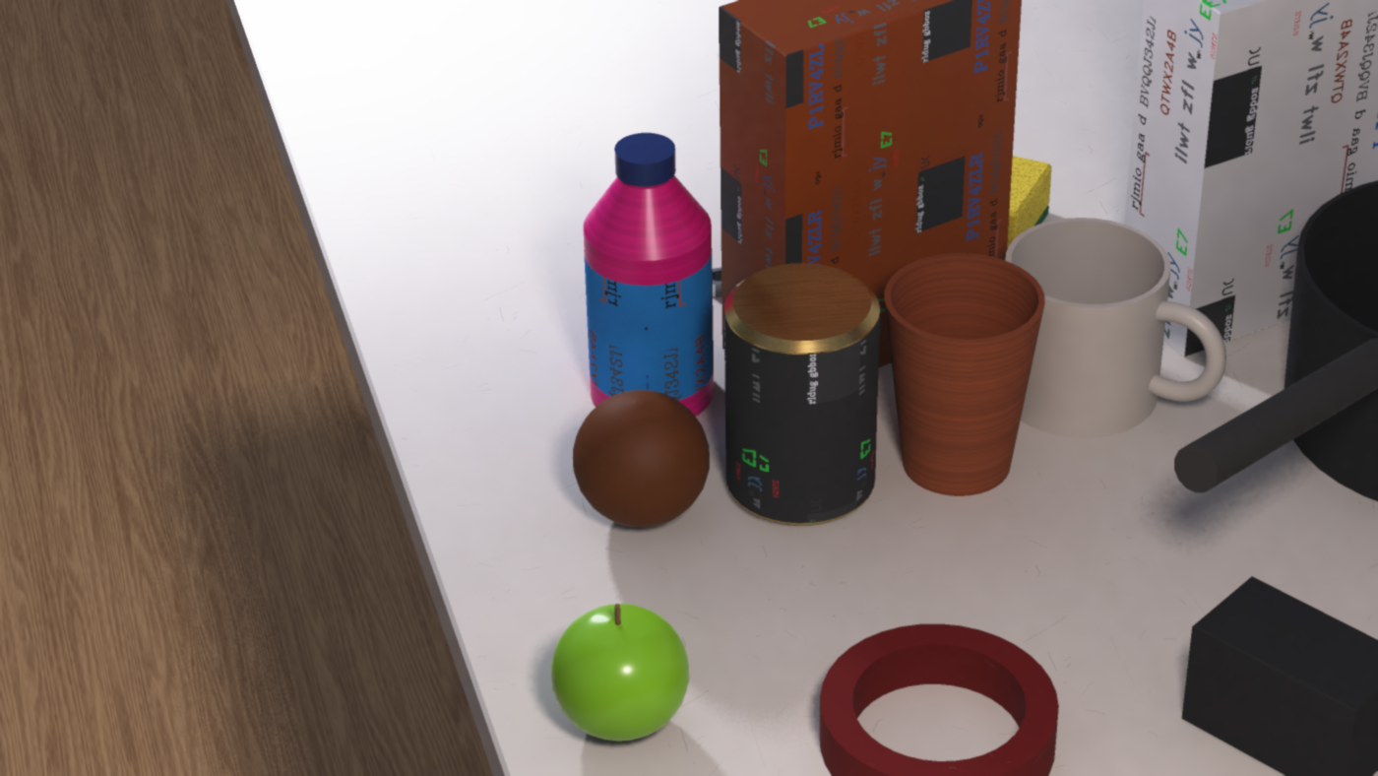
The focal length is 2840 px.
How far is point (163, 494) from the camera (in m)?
2.63
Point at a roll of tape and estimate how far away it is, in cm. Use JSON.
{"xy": [944, 666], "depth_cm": 128.4}
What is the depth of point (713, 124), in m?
1.70
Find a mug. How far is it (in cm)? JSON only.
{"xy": [1104, 344], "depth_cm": 140.6}
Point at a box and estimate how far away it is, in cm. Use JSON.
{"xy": [864, 134], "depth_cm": 140.0}
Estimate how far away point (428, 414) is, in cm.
146.6
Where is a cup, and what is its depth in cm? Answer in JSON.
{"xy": [961, 377], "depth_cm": 135.0}
